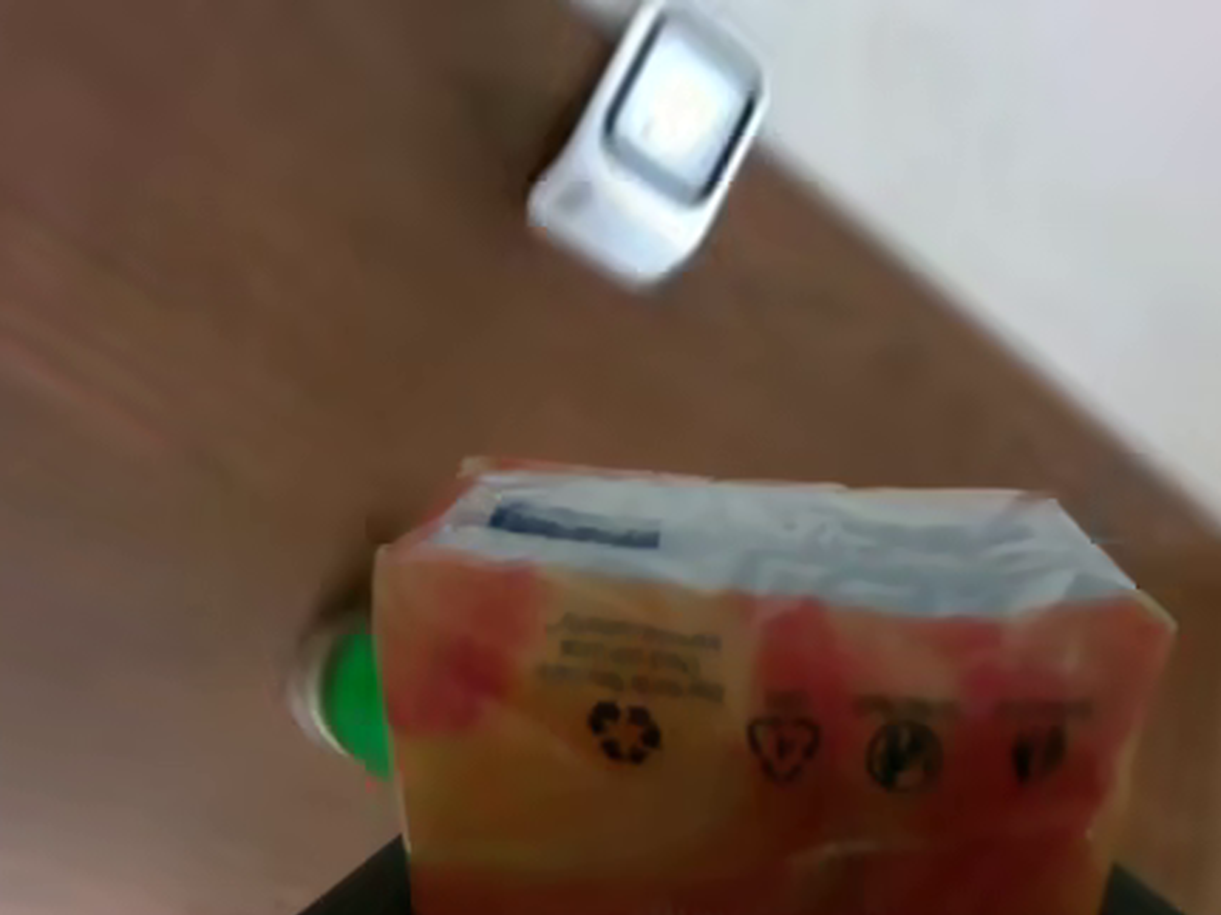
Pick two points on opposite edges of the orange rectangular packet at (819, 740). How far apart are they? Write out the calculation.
Actual size ≈ 5.1 cm
Opposite edges: (395, 740), (1131, 740)
Size in the image = 1131 − 395 = 736 px
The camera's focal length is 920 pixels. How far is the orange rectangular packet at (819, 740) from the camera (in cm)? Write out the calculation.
Depth = focal length × actual size / size in the image = 920 × 5.1 / 736 = 6.4 cm
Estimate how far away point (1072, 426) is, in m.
0.803
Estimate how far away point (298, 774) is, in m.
0.425
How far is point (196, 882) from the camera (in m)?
0.398
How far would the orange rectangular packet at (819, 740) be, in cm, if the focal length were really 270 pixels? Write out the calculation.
Depth = focal length × actual size / size in the image = 270 × 5.1 / 736 = 1.9 cm
